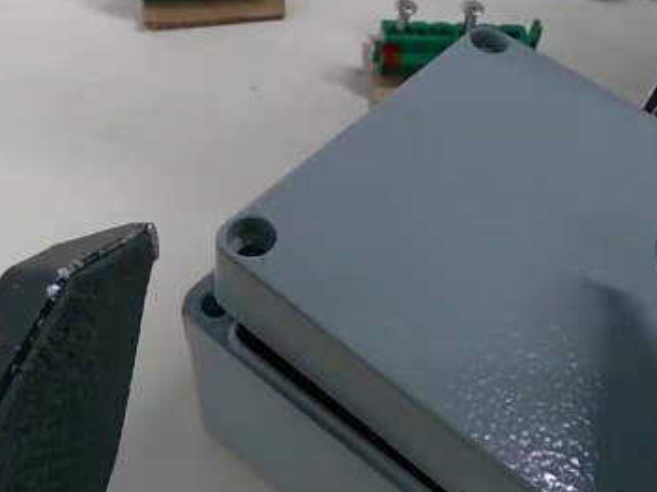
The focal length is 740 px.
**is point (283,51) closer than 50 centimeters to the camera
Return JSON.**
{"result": true}

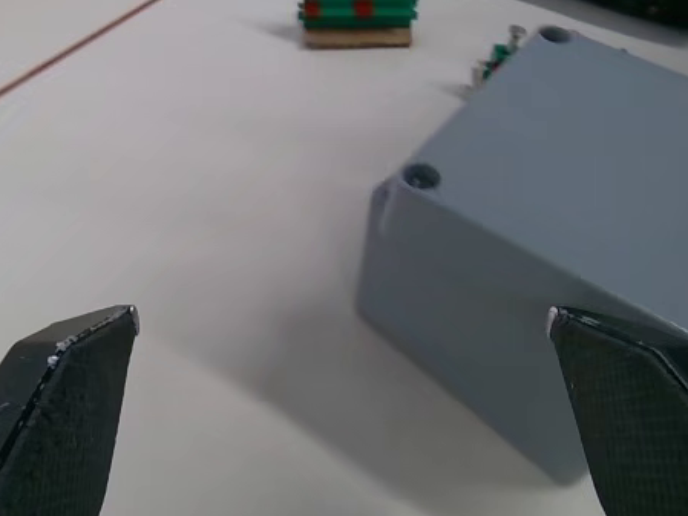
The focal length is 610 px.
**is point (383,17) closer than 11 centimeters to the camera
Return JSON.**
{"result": false}

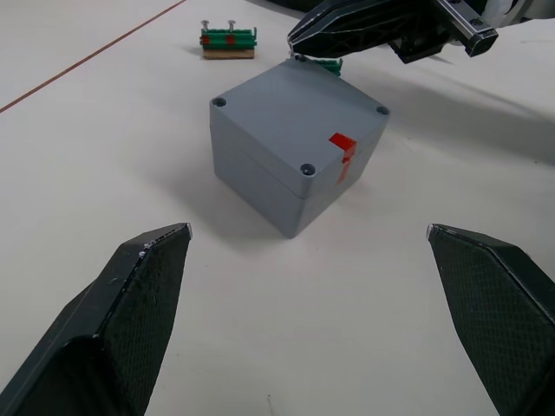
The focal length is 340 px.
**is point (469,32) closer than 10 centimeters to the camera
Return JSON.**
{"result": false}

